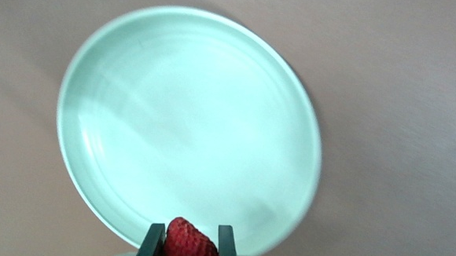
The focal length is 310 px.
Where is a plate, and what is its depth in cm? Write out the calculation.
Location: (113, 72)
Endpoints: (56, 119), (320, 139)
Size in the image = √((320 - 56)² + (139 - 119)²) = 265 px
Actual size ≈ 19.5 cm
Depth = focal length × actual size / size in the image = 310 × 19.5 / 265 = 22.8 cm
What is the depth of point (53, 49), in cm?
24.9
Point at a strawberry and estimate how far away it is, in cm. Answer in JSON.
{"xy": [187, 251], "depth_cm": 13.6}
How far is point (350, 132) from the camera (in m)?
0.21
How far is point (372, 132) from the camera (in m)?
0.21
